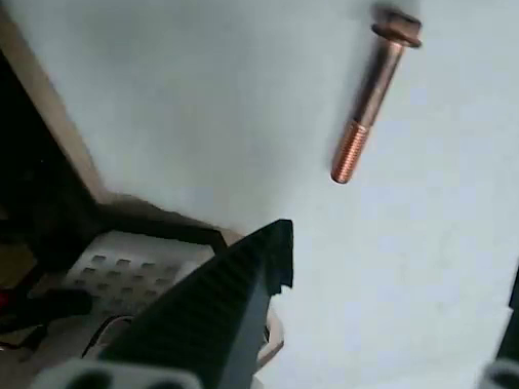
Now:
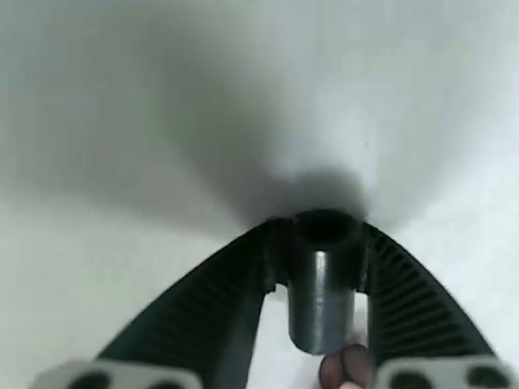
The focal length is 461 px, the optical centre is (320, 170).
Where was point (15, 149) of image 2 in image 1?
out of view
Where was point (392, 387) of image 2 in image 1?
on the gripper
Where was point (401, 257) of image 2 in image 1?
on the gripper
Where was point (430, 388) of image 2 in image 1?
on the gripper
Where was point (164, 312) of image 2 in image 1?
on the gripper
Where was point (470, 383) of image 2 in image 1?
on the gripper
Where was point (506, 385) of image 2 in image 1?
on the gripper
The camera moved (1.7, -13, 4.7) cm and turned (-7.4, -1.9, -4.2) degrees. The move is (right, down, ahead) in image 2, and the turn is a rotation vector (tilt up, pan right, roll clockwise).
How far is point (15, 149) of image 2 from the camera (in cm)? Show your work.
In image 1: out of view, so can't triangulate
Depth by eye ≈ 11.4 cm
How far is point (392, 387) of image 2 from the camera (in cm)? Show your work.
In image 1: it moves with the camera, so can't triangulate
Depth by eye ≈ 7.5 cm
